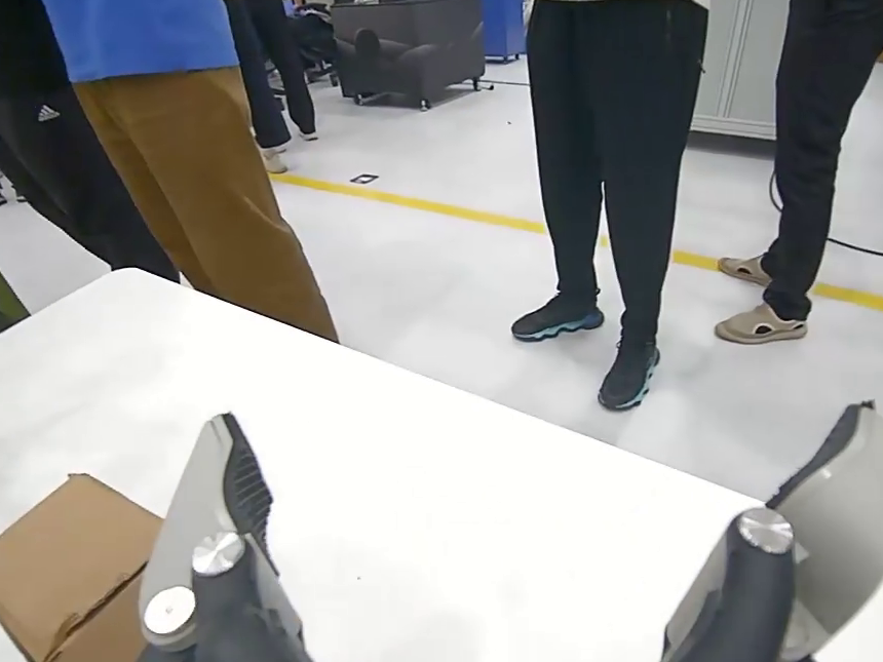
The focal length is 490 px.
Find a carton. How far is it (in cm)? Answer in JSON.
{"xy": [72, 571], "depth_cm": 22.1}
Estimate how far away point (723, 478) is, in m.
1.077
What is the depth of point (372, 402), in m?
0.425
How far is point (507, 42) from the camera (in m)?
4.112
